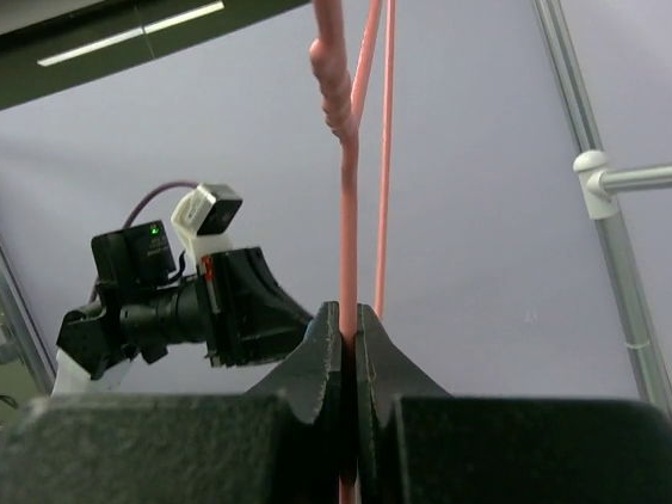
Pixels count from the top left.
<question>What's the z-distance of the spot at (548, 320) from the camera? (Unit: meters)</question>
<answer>around 0.835 meters</answer>
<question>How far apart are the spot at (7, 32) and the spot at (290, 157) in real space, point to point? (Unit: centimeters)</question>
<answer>around 251.6 centimeters</answer>
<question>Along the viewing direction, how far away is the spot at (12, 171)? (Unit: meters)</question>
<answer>around 0.795 meters</answer>
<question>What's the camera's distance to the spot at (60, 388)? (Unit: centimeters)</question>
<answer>around 48.2 centimeters</answer>
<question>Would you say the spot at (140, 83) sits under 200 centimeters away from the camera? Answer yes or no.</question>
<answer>yes</answer>
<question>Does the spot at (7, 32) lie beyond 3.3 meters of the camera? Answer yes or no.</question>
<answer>no</answer>
